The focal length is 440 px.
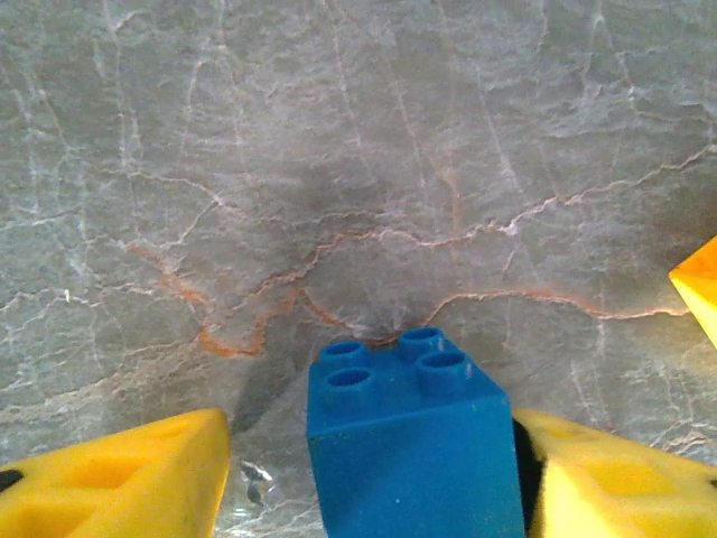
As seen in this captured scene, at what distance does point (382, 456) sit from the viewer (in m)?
0.069

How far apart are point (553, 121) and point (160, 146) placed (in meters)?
0.083

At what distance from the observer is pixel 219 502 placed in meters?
0.091

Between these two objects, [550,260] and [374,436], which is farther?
[550,260]

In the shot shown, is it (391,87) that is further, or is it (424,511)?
(391,87)

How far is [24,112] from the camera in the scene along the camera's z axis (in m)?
0.085

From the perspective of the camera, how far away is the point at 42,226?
0.088 metres

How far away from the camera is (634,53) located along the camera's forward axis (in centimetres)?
9.4

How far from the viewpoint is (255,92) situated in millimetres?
89

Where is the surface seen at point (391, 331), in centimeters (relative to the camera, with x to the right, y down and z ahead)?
(0.8, 1.3, 9.7)

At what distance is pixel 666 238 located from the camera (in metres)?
0.100

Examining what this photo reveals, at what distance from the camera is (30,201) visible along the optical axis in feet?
0.287

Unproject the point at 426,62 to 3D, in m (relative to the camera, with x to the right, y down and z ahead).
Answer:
(0.015, -0.043, 0.091)

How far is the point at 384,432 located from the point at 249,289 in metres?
0.042

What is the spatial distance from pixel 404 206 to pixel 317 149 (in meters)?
0.022

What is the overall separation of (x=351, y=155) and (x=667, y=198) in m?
0.072

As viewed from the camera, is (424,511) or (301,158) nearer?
(424,511)

